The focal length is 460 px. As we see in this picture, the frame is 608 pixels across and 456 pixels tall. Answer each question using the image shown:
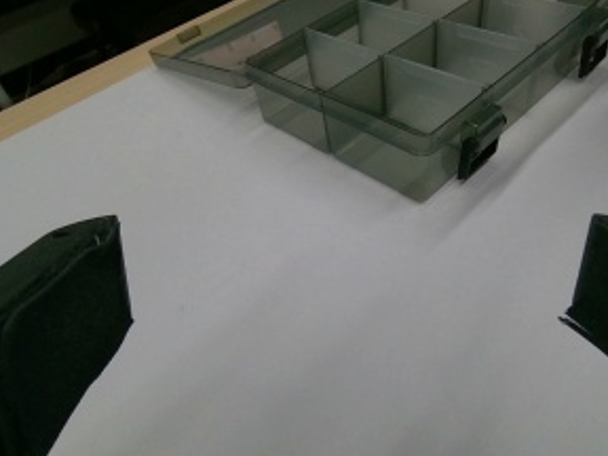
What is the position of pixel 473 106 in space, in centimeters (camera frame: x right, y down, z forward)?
(7.6, -5.4, 20.3)

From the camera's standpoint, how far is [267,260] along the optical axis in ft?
0.71

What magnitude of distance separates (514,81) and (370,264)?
11.6cm

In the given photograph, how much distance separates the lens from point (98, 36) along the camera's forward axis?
1.12 metres

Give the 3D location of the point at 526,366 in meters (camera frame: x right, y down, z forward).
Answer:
(0.080, 0.050, 0.161)

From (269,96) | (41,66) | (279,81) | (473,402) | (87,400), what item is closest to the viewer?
(473,402)

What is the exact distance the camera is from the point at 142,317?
0.669 feet

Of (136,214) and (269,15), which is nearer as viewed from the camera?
(136,214)

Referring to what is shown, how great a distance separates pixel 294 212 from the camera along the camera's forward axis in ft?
0.77

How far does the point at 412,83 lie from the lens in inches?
9.55

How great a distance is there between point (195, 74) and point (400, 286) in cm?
24.0

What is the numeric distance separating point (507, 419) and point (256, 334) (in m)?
0.10

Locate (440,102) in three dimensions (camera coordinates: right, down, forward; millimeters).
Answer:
(71, -65, 236)

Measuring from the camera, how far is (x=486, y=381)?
160 millimetres

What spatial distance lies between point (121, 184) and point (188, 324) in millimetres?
117

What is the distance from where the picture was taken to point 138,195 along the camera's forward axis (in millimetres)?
264

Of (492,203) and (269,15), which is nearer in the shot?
(492,203)

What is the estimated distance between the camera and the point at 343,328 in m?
0.18

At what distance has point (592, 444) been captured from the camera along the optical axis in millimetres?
140

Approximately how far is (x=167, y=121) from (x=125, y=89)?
0.230 feet

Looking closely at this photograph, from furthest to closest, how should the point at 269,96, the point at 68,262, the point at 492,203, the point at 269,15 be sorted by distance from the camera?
the point at 269,15, the point at 269,96, the point at 492,203, the point at 68,262

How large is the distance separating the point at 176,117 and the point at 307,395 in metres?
0.22

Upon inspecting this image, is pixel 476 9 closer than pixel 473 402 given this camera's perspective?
No
